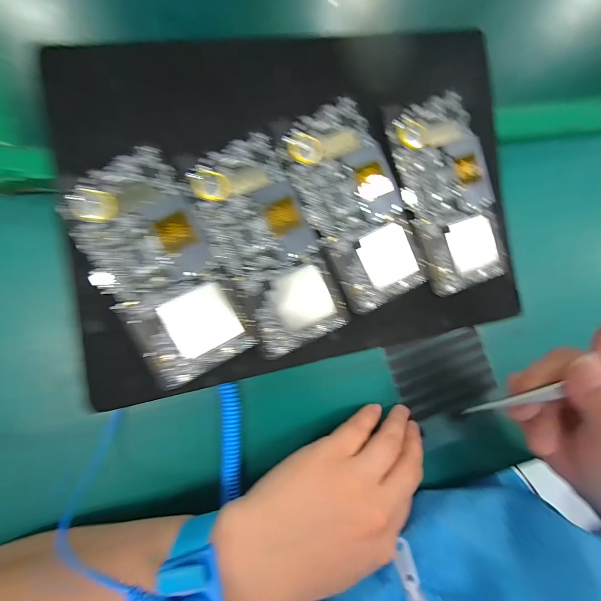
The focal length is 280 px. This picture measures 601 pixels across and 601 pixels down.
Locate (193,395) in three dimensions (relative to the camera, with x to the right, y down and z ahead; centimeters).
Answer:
(-9.7, 8.7, 25.3)

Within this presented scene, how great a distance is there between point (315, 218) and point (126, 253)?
135 millimetres

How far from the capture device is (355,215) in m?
0.220

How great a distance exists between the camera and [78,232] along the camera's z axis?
180mm

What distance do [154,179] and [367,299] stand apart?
17.7cm

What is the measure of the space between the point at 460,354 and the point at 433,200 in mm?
138

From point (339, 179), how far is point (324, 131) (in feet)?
0.122

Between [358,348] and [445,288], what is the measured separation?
0.091 m

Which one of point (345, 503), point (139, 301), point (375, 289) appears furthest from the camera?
point (375, 289)

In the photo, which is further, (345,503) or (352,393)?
(352,393)

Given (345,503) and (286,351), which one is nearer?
(345,503)

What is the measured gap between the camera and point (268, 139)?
0.207 m

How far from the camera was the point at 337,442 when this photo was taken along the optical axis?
18.5 centimetres

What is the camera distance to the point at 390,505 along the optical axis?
0.549ft

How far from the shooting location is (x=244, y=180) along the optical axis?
203 millimetres

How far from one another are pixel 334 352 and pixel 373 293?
0.056m

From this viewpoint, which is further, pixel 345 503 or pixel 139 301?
pixel 139 301

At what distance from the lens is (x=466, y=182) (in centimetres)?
23.2

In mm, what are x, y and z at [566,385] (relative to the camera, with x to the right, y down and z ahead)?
(149, 48, 157)

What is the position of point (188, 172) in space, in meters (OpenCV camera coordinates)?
(-0.078, -0.089, 0.194)

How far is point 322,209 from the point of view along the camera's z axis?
215 millimetres

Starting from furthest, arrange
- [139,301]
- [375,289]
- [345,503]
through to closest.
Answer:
[375,289]
[139,301]
[345,503]

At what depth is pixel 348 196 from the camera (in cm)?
21.8
